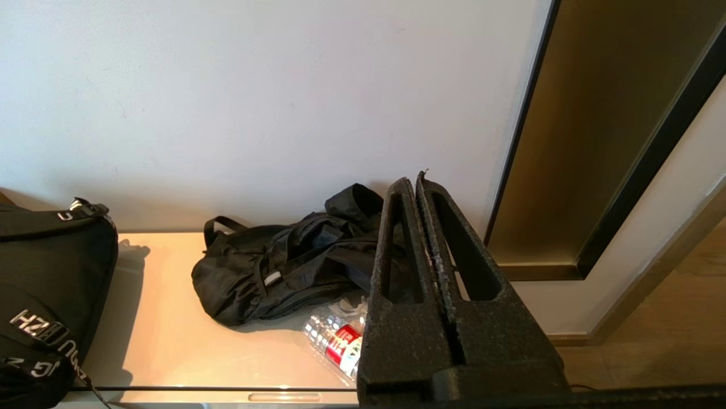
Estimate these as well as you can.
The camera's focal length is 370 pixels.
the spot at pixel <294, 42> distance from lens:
52.7cm
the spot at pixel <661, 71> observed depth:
56.4cm
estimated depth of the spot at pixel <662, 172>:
70.2cm
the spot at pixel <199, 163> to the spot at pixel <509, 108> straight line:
57.2cm
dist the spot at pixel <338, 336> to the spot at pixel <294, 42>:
45.3cm
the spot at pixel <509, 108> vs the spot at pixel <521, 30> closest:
The spot at pixel <521, 30>
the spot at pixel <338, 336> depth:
58.7cm
